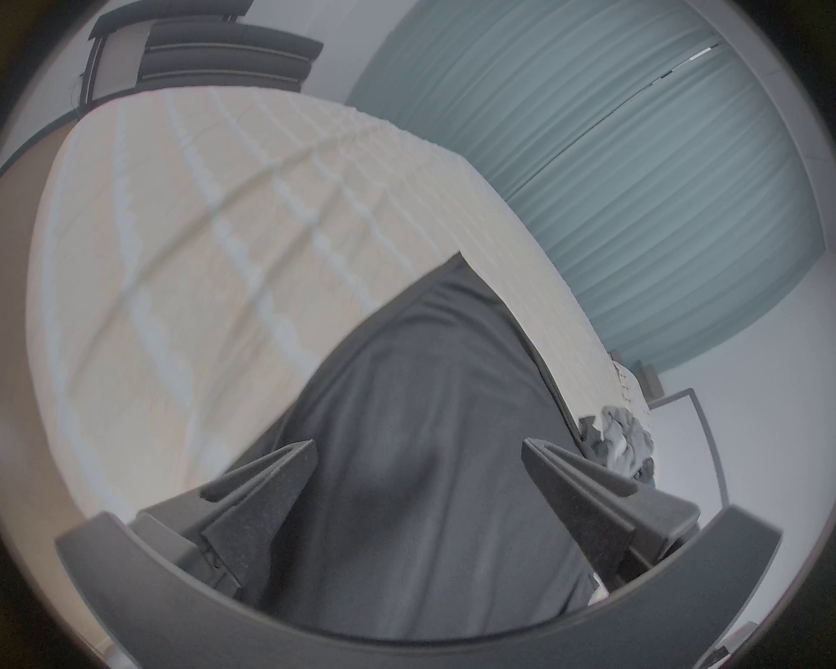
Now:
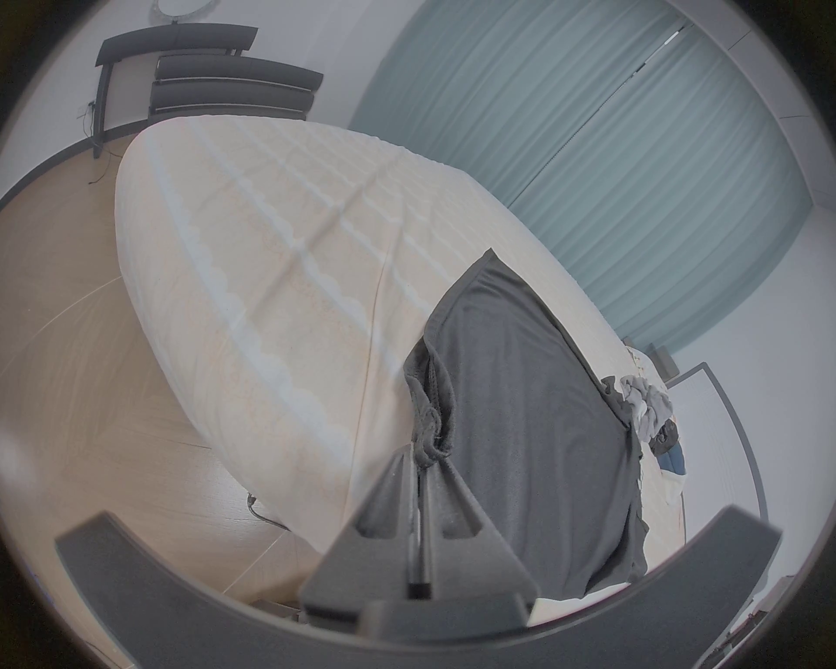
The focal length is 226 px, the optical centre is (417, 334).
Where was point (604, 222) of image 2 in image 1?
[607, 228]
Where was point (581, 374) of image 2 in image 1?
[554, 422]
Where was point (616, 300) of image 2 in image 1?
[609, 311]
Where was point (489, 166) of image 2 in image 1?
[491, 153]
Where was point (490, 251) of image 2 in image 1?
[458, 256]
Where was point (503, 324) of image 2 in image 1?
[445, 372]
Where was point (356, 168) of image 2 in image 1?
[290, 141]
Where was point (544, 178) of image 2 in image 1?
[549, 173]
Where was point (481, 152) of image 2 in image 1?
[484, 138]
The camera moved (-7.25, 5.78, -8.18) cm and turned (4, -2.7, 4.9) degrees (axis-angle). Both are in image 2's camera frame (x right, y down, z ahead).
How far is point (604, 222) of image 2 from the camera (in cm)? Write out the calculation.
Match in image 1: (607, 228)
Lens distortion: too large to triangulate
Estimated depth ≈ 110.4 cm
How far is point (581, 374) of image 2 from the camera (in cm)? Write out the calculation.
Match in image 1: (554, 422)
Lens distortion: too large to triangulate
Estimated depth ≈ 35.4 cm
